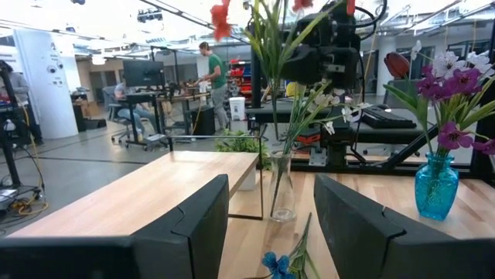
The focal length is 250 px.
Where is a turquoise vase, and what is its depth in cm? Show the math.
Location: (437, 184)
Endpoints: (436, 153), (436, 220)
Apparent size = 220 - 153 = 67 px
True size ≈ 13.8 cm
Distance = focal length · true size / apparent size = 250 · 13.8 / 67 = 51.5 cm
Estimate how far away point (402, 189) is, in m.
0.641
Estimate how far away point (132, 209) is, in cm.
30.0
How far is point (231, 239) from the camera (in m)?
0.462
